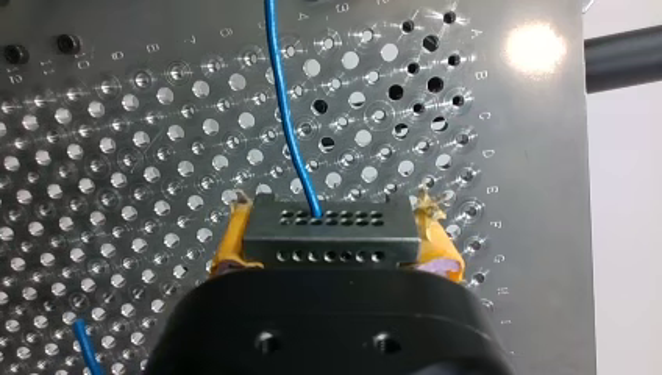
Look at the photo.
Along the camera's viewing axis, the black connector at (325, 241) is 4.3 in out.
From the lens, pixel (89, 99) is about 10.1 in away.
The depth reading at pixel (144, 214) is 10.7 in.
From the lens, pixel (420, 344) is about 2.8 in away.
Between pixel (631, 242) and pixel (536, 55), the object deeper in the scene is pixel (631, 242).
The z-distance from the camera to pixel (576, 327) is 10.6 in.
